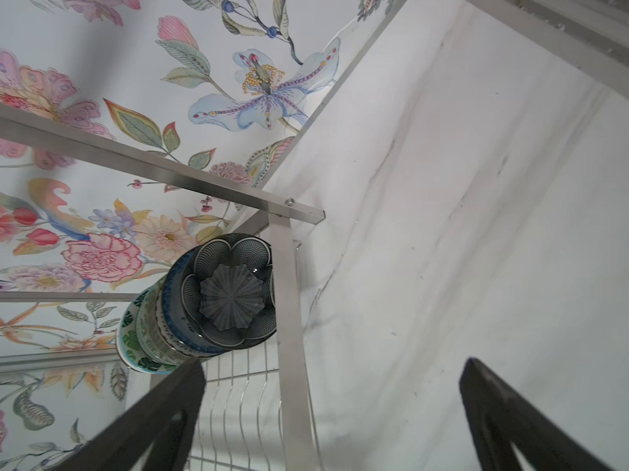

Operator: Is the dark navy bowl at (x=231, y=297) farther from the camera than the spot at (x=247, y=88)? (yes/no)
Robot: no
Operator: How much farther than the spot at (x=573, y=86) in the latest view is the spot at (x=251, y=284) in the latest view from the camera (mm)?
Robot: 161 mm
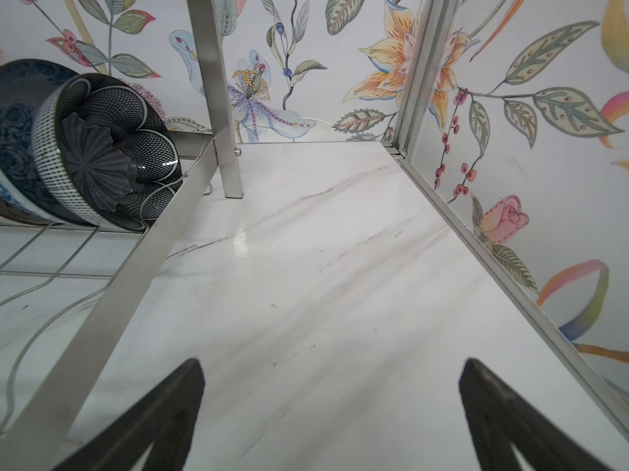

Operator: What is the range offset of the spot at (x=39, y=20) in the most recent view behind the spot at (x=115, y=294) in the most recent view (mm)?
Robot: 190 mm
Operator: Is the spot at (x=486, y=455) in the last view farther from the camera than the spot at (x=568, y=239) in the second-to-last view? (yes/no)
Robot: no
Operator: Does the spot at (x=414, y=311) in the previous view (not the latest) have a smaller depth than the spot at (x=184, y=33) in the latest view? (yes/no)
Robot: yes
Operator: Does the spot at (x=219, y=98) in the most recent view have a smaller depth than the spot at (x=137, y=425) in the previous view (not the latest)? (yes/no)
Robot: no
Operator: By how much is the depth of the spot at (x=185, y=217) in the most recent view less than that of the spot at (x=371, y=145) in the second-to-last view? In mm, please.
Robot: 71 mm
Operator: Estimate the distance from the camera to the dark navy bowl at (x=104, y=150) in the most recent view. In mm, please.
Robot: 239 mm
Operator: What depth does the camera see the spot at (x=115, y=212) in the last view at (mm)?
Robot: 236 mm
